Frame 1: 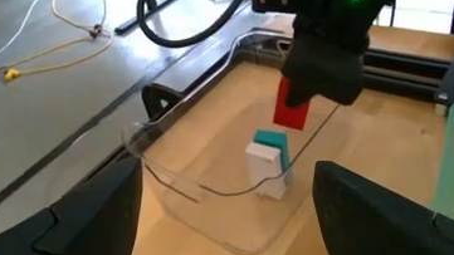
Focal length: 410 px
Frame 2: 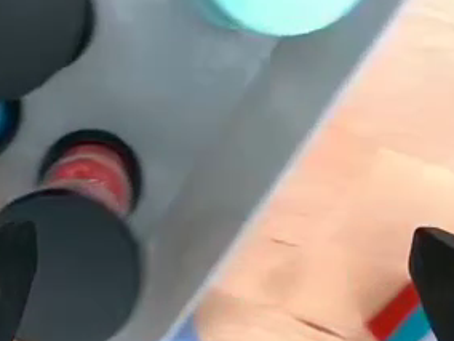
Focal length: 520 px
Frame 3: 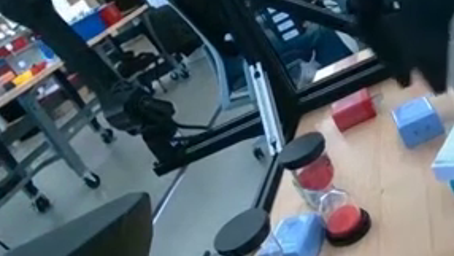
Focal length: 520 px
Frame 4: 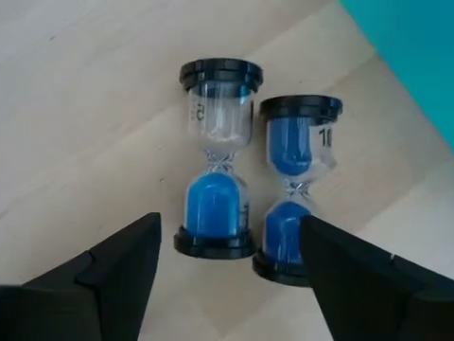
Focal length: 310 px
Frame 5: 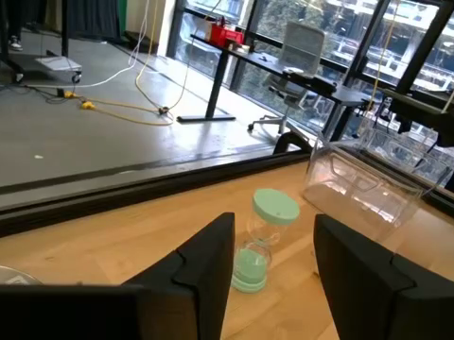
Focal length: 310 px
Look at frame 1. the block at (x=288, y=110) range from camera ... 44.2 centimeters
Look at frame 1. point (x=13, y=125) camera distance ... 222.8 centimeters
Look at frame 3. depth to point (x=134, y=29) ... 496.9 centimeters
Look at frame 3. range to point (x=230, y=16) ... 76.7 centimeters
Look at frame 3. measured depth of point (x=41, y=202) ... 390.3 centimeters
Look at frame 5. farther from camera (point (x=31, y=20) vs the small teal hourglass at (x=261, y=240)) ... Point (x=31, y=20)
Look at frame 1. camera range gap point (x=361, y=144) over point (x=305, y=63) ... 18.4 centimeters
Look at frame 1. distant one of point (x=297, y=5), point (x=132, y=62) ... Point (x=132, y=62)
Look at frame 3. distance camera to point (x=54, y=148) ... 400.7 centimeters
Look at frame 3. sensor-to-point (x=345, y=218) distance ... 47.4 centimeters
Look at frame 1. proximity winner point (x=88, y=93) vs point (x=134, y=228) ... Point (x=134, y=228)
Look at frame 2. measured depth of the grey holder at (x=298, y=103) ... 18.1 centimeters
